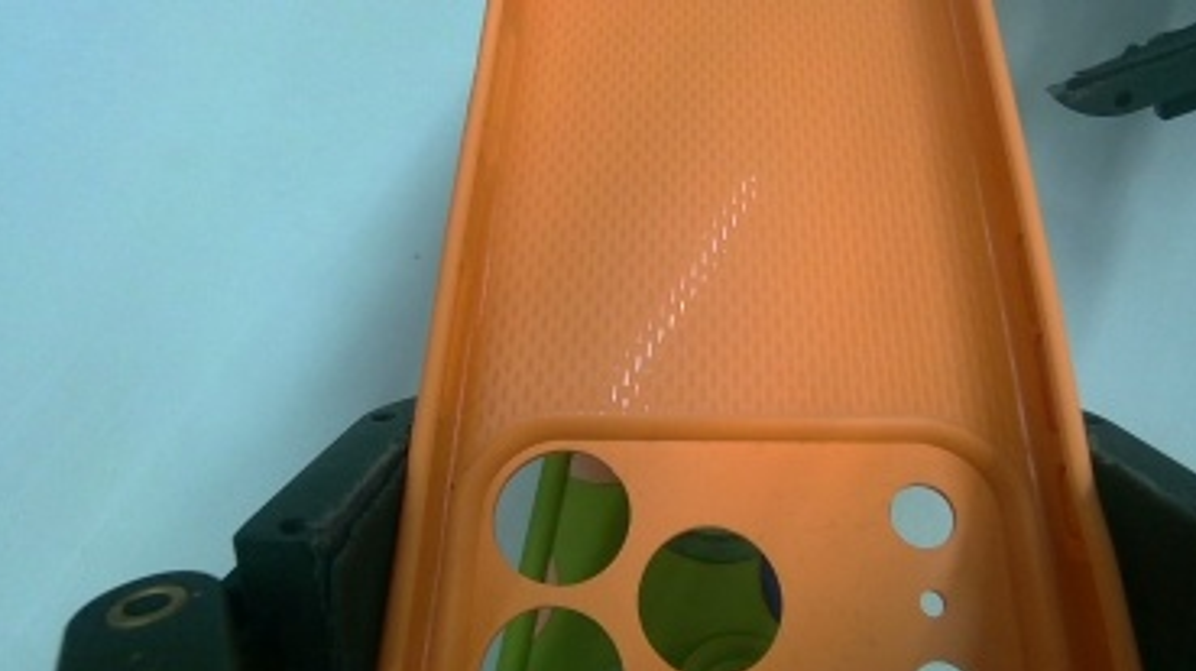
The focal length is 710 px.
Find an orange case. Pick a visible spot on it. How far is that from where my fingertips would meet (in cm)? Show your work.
Where the fingertips would meet: at (721, 435), depth ≈ 11.4 cm
Orange case: at (750, 316), depth ≈ 8.3 cm
Ahead = object depth - fingertip depth = 8.3 - 11.4 = -3.1 cm
Right of the fingertips ≈ 0.1 cm
Down from the fingertips ≈ -1.6 cm
Straight-line distance = √(ahead² + right² + down²) = √((-3.1)² + 0.1² + (-1.6)²) = 3.5 cm
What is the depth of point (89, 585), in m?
0.151
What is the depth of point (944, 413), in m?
0.078
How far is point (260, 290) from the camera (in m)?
0.174
